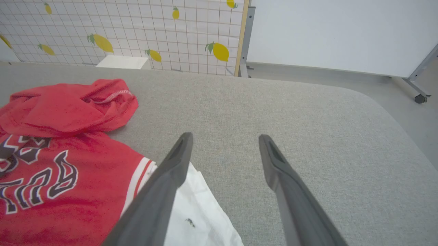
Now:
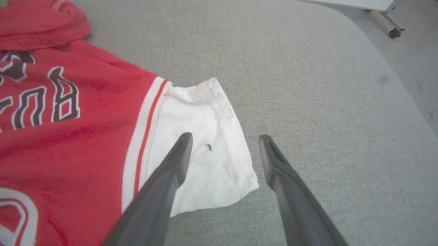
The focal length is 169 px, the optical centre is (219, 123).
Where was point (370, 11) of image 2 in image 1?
[392, 78]
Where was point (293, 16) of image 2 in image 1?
[324, 106]
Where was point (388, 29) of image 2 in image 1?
[413, 95]
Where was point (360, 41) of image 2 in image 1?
[391, 131]
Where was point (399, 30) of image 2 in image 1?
[425, 96]
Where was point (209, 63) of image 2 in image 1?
[256, 155]
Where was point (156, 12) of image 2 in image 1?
[210, 102]
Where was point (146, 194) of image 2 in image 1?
on the gripper
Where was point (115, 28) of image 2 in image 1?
[179, 117]
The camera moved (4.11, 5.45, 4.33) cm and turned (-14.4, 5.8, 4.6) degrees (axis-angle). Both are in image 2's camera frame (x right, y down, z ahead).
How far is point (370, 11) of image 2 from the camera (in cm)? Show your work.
In image 1: (392, 78)
Lens distortion: too large to triangulate
Estimated depth ≈ 107.1 cm
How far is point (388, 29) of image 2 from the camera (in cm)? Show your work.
In image 1: (413, 95)
Lens distortion: too large to triangulate
Estimated depth ≈ 101.6 cm
